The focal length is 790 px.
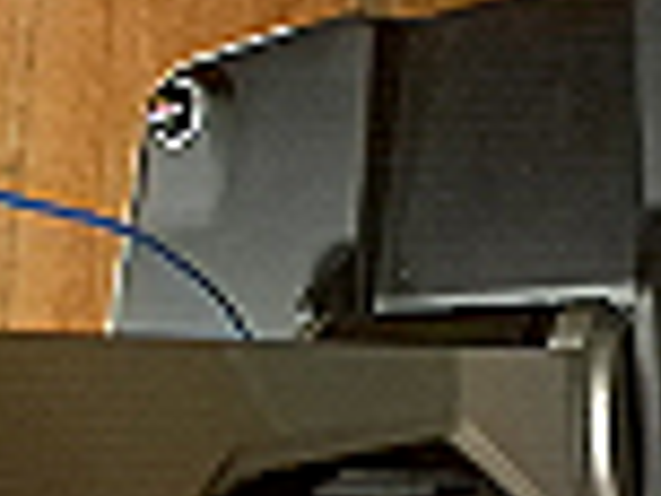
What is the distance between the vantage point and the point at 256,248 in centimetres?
56.8

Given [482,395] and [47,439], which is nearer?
[47,439]

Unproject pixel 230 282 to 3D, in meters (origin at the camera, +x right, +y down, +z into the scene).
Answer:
(-0.069, 0.025, 0.574)

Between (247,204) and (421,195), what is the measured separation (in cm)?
13.1

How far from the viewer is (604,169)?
45.7 centimetres

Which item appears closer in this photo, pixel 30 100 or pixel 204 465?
pixel 204 465

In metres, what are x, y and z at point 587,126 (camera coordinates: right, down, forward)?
(0.161, -0.077, 0.475)

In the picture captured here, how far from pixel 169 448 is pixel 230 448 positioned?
20 millimetres

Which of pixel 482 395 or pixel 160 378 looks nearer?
pixel 160 378

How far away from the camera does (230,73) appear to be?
0.63 meters

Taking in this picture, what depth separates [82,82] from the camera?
1162 millimetres

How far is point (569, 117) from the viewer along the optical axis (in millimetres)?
486

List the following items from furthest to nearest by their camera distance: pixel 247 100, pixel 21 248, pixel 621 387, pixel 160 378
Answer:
pixel 21 248
pixel 247 100
pixel 621 387
pixel 160 378

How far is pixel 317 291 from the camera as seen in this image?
1.719 ft

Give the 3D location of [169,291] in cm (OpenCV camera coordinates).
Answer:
(-11.7, 3.2, 60.9)

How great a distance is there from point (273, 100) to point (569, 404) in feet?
1.17

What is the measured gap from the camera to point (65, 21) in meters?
1.20

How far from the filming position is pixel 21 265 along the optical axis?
1188 millimetres

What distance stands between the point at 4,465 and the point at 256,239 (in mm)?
435

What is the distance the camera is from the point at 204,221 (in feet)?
1.98

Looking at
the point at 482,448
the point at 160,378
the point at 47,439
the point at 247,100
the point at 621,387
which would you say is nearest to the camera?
the point at 47,439

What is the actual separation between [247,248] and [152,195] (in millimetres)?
115

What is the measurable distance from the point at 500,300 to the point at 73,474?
0.36 meters
